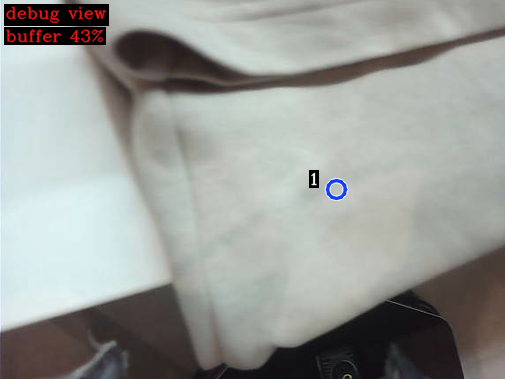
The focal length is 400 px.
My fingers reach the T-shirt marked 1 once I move 2.6 cm to the right, 1.2 cm up and 6.4 cm forward.
